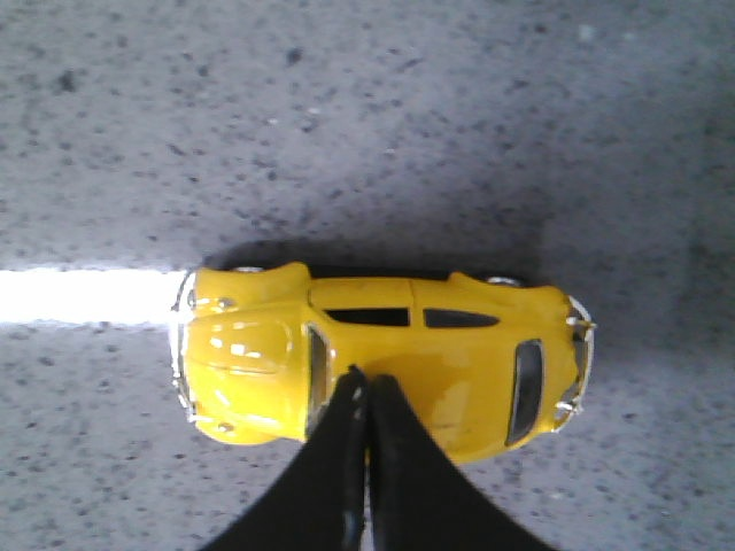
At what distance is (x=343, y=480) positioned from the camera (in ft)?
0.25

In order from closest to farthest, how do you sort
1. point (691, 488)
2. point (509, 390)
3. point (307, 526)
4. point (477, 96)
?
point (307, 526), point (509, 390), point (477, 96), point (691, 488)

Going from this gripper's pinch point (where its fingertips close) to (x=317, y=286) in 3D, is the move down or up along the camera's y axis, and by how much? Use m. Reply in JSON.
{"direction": "up", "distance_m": 0.026}

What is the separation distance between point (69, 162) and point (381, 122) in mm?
86

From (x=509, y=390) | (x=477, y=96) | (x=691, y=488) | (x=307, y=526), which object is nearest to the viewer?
(x=307, y=526)

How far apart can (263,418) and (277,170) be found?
6.7 cm

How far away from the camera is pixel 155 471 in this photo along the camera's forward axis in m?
0.17

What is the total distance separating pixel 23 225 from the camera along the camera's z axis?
0.16 metres

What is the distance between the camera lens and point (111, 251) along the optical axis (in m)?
0.16

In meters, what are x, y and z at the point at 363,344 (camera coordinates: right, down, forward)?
(-0.002, 0.018, 0.127)

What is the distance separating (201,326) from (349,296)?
3.7cm

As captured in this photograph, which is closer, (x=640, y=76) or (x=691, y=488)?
(x=640, y=76)

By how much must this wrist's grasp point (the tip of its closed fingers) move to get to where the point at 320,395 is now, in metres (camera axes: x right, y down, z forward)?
(-0.012, -0.001, 0.014)

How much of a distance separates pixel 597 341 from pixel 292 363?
0.312 ft

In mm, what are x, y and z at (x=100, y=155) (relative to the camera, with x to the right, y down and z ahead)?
(-74, -30, 155)

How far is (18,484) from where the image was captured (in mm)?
174

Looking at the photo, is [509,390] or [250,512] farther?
[509,390]

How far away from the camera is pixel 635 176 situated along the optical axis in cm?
16.1

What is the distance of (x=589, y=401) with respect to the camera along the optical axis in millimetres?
174

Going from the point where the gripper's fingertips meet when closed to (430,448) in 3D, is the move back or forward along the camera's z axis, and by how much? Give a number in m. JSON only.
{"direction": "back", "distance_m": 0.031}

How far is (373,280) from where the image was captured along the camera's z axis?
143 millimetres

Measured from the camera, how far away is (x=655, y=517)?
0.18 m

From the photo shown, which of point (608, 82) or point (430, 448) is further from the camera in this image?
point (608, 82)

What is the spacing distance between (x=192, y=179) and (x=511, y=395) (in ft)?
0.34

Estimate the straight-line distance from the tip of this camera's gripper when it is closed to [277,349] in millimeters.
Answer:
30

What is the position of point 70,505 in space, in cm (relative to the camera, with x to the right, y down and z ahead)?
(-9.3, 7.5, 17.6)

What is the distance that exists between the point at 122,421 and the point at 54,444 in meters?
0.02
